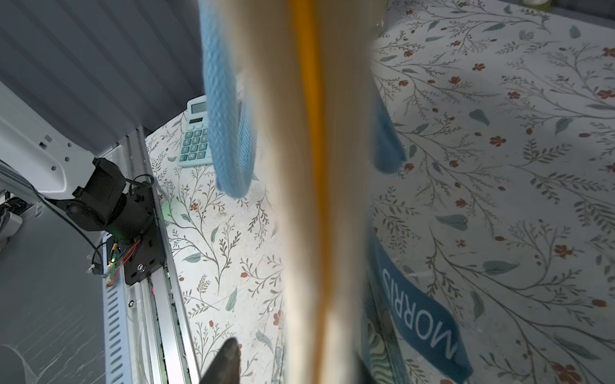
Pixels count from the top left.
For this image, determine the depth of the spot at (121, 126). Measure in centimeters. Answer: About 63.8 centimeters from the camera.
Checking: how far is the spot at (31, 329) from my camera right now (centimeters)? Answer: Its depth is about 41.4 centimeters.
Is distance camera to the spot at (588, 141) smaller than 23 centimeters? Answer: no
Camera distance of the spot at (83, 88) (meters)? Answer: Around 0.555 meters.
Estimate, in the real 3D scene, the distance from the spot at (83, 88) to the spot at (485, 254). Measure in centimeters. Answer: The distance is about 77.5 centimeters.
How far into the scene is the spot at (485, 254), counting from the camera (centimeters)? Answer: It's roughly 30.2 centimeters from the lens.
